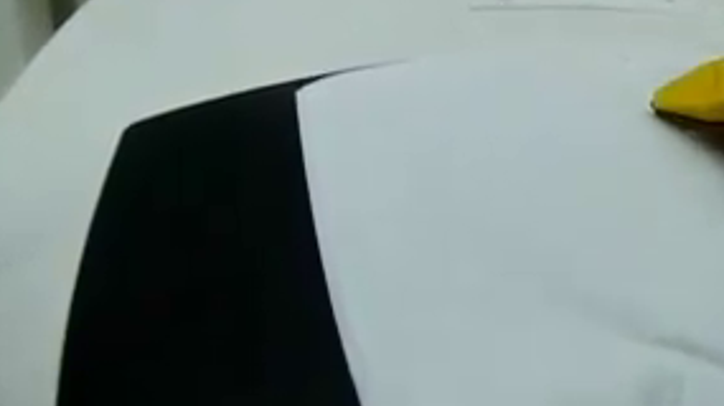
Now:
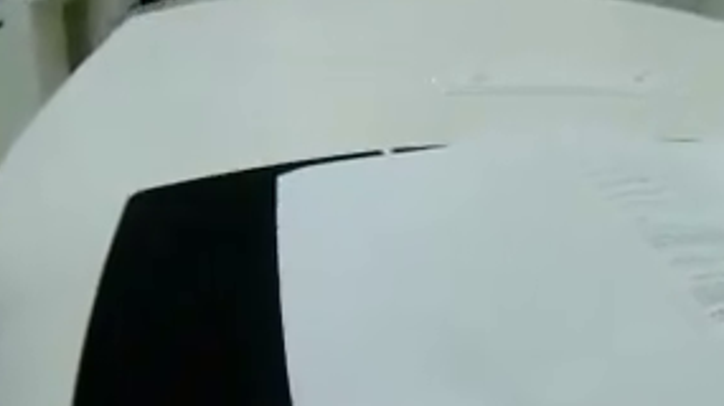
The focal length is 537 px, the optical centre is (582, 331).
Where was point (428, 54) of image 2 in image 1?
out of view
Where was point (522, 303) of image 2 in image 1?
[600, 205]
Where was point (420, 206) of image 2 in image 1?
[466, 110]
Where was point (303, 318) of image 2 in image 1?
[341, 231]
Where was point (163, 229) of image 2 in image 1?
[166, 155]
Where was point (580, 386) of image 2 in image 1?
[683, 295]
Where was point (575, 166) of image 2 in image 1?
[628, 72]
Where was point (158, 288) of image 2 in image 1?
[161, 214]
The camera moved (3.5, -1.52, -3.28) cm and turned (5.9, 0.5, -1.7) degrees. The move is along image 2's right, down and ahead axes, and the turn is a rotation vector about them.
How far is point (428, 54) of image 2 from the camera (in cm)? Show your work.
In image 1: out of view, so can't triangulate
Depth ≈ 50.0 cm
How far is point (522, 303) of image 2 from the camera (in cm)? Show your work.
In image 1: (600, 205)
Lens distortion: small
Without the rotation = (600, 205) rotated by (-5.9, -0.5, 1.7) degrees = (598, 263)
Parallax in x = 598 − 522 = 76 px
Pixels from centre = 598 − 582 = 16 px
Depth = (focal length × move right − pixels from centre × move ahead) / parallax = (537 × 3.5 − 16 × (-3.28)) / 76 = (1879.5 − (-52.48)) / 76 = 1931.98 / 76 = 25.4 cm
